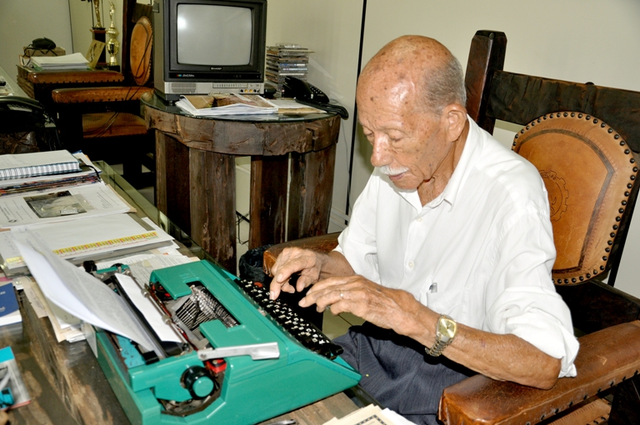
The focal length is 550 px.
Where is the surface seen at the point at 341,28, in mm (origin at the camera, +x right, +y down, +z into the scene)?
(118, -1019, 3023)

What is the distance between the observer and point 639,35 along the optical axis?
5.58 feet

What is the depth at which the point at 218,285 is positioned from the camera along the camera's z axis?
1.10 meters

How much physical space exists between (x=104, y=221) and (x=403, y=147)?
35.1 inches

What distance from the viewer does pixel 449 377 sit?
4.27 ft

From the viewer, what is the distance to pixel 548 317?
101 centimetres

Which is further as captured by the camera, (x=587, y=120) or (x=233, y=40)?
(x=233, y=40)

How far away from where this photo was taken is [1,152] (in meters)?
2.36

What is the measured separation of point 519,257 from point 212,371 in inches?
25.1

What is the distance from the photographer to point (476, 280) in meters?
1.25

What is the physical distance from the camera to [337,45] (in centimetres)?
306

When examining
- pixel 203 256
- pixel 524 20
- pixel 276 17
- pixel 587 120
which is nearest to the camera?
pixel 587 120

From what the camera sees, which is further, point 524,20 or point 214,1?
point 214,1

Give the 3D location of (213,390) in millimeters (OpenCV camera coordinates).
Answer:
(-168, 282, 864)

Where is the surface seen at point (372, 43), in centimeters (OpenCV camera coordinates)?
(27, -87, 282)

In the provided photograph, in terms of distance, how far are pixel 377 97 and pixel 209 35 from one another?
162 centimetres

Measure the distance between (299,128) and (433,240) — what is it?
115cm

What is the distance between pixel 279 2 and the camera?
360 cm

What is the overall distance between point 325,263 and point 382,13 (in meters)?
1.72

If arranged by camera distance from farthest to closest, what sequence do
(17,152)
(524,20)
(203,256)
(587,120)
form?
(17,152)
(524,20)
(203,256)
(587,120)

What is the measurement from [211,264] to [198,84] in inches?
61.3

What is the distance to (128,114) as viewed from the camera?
3809 millimetres

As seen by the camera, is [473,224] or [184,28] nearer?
[473,224]
